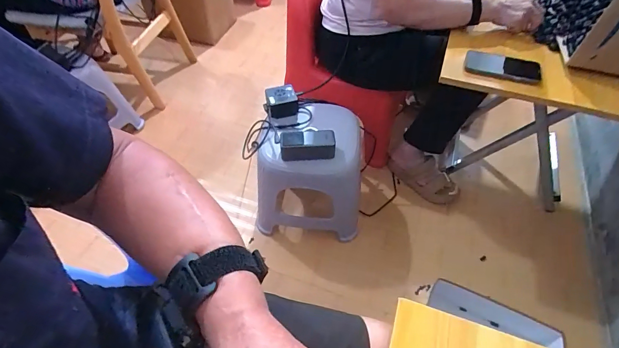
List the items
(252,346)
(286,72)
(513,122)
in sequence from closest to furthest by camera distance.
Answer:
(252,346) → (513,122) → (286,72)

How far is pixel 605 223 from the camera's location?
3.204 feet

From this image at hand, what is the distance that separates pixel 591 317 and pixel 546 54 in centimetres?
68.1

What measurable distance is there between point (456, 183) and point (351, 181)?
0.366m

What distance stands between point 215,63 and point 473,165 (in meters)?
1.441

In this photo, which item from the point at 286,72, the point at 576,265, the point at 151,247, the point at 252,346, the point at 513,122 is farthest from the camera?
the point at 286,72

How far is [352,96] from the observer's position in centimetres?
110.3

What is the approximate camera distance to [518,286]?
937 millimetres

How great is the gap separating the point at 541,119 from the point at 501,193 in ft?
0.974

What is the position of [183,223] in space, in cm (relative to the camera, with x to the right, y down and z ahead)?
(-9.7, 3.8, 25.9)

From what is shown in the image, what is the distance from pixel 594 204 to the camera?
1.036m

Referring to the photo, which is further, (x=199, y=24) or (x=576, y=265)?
(x=199, y=24)

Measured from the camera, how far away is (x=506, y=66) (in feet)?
2.491

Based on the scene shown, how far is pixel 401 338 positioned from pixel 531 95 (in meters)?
0.567

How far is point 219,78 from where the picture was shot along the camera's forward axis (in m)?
1.734

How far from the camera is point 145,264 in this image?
280mm

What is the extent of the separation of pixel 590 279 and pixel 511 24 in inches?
28.95

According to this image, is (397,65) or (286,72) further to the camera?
(286,72)

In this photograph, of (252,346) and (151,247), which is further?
(151,247)

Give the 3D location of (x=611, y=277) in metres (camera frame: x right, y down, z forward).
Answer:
(0.810, 0.277, 0.897)

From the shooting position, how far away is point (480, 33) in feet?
2.741

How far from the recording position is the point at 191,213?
26.6 cm

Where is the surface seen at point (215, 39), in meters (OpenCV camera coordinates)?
(-0.478, -0.683, 1.696)
